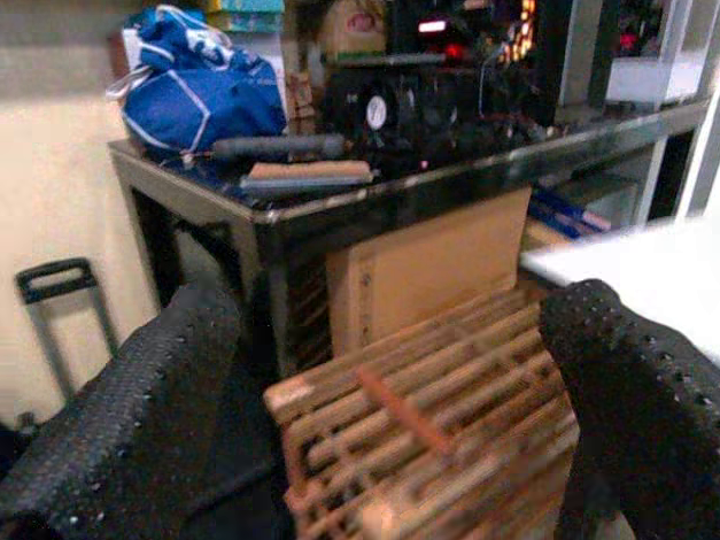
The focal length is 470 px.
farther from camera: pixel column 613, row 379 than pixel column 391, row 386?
no
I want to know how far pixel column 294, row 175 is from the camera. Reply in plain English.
Estimated at 57.3 cm.
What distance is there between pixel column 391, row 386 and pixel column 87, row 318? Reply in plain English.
Approximately 82.7 cm.
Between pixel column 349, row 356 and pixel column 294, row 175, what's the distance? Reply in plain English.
Roughly 24.7 cm in a straight line.
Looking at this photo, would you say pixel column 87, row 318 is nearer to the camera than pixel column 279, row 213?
no
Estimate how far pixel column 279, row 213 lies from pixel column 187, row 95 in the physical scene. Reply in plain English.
roughly 41.0 cm
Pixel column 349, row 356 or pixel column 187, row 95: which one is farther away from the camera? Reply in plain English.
Pixel column 187, row 95.
